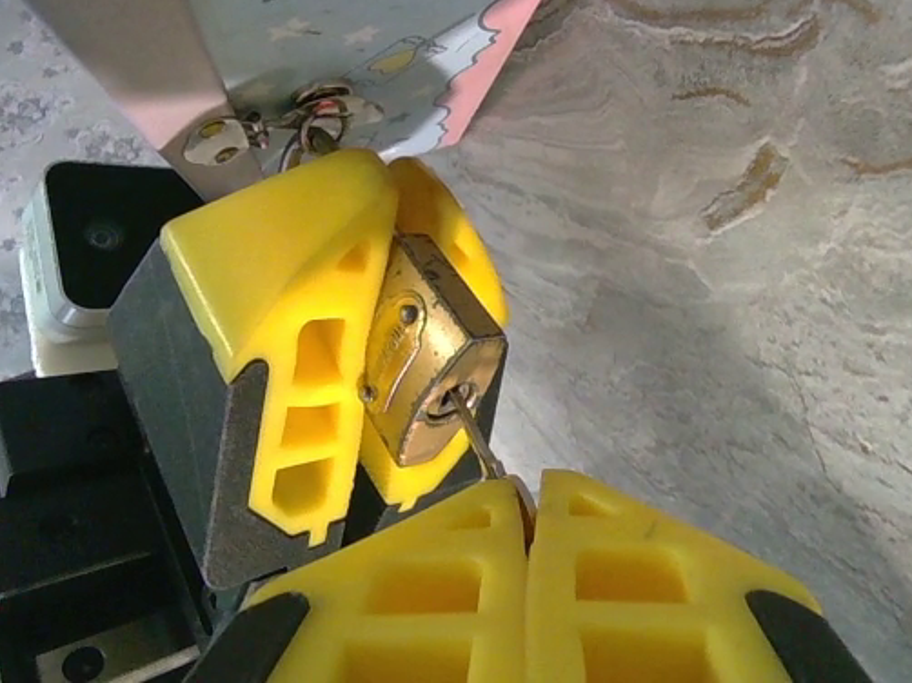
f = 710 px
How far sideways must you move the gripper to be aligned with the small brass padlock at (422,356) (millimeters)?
16 millimeters to the left

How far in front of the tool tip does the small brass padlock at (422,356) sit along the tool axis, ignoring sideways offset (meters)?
0.023 meters

